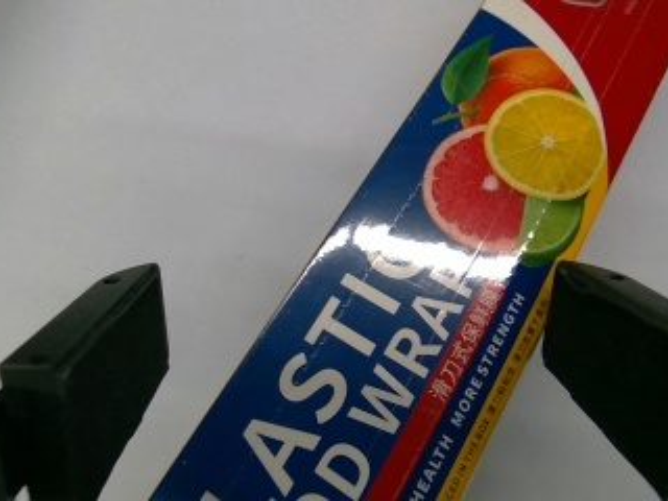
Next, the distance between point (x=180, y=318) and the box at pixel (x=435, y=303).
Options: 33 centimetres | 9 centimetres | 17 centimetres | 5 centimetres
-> 9 centimetres
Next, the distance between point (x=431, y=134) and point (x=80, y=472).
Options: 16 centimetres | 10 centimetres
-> 10 centimetres
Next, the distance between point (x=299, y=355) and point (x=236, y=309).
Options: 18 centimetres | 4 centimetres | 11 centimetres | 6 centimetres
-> 6 centimetres
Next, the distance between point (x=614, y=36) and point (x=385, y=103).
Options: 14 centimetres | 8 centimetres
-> 8 centimetres
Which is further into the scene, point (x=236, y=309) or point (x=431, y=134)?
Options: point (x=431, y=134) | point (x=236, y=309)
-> point (x=236, y=309)
